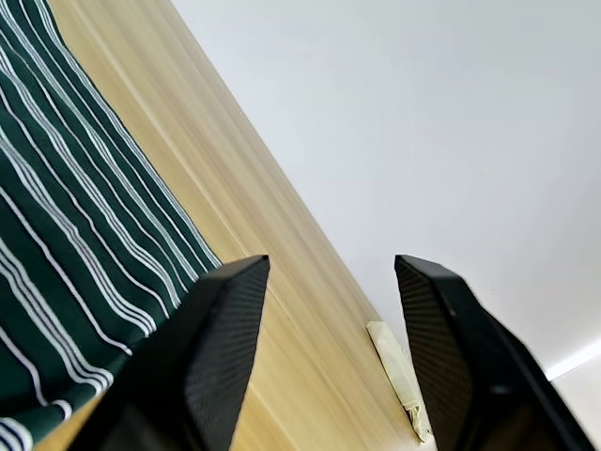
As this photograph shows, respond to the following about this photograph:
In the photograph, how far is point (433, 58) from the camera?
55.6cm

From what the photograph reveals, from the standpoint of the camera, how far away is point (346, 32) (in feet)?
1.826

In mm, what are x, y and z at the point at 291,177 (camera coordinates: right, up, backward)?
(-34, 147, -654)

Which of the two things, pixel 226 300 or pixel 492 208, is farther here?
pixel 492 208

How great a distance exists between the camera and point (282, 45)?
1.887 feet

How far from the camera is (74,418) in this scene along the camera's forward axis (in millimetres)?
113

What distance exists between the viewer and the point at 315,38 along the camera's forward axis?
56.5 centimetres

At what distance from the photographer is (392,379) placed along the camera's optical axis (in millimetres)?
518

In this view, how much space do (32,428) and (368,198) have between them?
0.621 metres

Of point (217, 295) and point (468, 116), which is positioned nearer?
point (217, 295)

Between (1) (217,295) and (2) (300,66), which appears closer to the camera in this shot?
(1) (217,295)

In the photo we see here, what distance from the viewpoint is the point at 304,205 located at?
0.665 metres

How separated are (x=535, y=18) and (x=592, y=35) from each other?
11.8 cm

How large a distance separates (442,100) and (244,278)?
64.7 cm

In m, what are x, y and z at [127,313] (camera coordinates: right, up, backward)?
(-0.088, -0.035, -0.139)

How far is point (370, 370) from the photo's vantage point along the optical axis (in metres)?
0.459

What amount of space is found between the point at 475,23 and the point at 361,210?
40.6 centimetres

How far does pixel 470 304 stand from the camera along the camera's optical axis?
64mm

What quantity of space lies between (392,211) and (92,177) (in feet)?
1.876

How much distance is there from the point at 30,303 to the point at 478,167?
70.2cm

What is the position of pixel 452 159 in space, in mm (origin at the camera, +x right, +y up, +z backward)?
(307, 172, -602)
